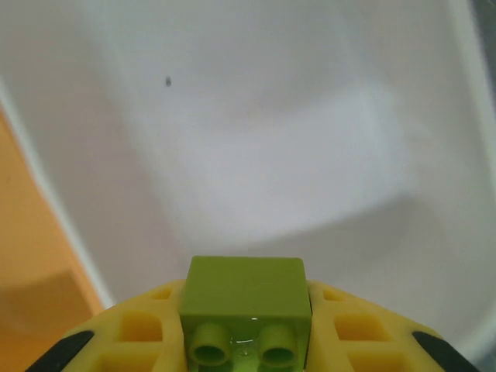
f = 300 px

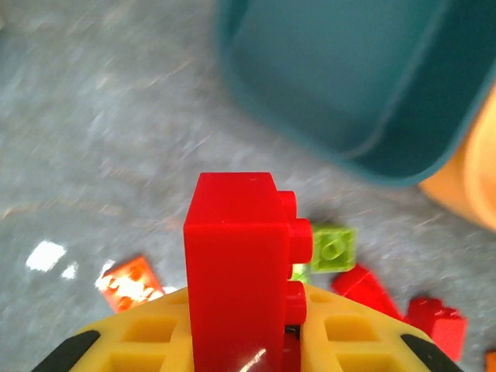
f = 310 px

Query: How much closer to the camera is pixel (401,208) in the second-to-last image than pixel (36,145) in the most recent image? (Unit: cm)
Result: 3.1 cm
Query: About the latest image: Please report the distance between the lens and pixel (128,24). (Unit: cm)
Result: about 19.8 cm
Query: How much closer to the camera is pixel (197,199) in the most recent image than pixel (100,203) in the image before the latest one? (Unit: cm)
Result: 8.0 cm
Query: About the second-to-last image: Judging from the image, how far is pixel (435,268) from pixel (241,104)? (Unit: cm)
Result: about 14.4 cm
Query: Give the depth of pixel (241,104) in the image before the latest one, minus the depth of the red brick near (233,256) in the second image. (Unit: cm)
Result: 11.4 cm
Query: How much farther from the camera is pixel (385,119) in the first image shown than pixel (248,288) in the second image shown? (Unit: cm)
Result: 10.0 cm
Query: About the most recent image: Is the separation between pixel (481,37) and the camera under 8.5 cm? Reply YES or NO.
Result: NO
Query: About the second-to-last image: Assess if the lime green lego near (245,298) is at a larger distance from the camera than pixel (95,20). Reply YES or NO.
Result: NO
